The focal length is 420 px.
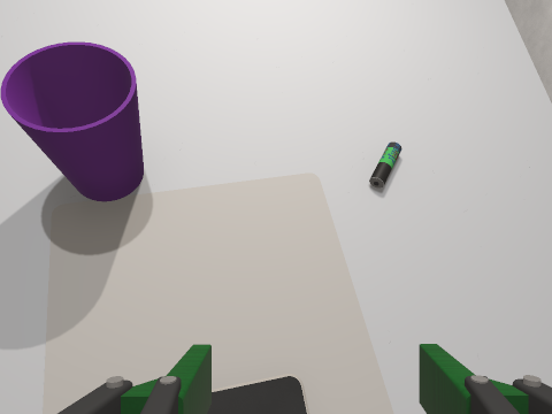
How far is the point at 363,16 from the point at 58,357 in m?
0.485

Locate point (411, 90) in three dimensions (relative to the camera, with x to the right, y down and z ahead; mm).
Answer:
(151, -130, 466)

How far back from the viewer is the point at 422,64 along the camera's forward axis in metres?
0.489

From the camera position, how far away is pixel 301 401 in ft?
0.945

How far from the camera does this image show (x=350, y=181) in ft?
1.298

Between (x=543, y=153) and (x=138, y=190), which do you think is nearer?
(x=138, y=190)

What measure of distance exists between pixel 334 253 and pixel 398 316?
0.235 ft

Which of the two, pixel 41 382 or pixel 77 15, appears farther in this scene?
pixel 77 15

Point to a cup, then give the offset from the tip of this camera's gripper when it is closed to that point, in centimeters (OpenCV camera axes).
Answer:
[75,100], offset (-17.2, -14.7, 18.0)

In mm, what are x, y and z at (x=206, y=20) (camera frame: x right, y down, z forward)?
(-80, -216, 493)

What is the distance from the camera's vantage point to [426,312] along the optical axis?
33.7cm

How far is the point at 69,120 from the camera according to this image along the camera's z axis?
347mm

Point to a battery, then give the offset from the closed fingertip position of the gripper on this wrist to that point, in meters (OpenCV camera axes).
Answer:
(385, 165), offset (0.088, -0.102, 0.231)

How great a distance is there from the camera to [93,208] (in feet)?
1.174

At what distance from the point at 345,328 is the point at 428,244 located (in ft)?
0.361

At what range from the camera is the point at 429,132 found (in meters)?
0.436

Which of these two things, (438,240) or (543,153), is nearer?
(438,240)

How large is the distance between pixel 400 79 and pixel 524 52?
0.607 ft

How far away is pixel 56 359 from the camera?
29.7cm
